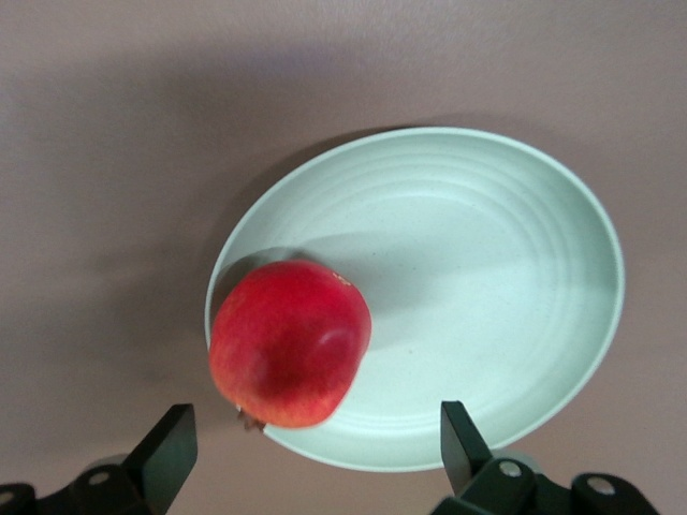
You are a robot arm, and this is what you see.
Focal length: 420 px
Keeping the plate at pixel 480,252 where it is, which way must the pomegranate at pixel 290,338 be moved to reach it, right or left? right
quick one: in the image, would the plate at pixel 480,252 go down or up to get to the pomegranate at pixel 290,338? down
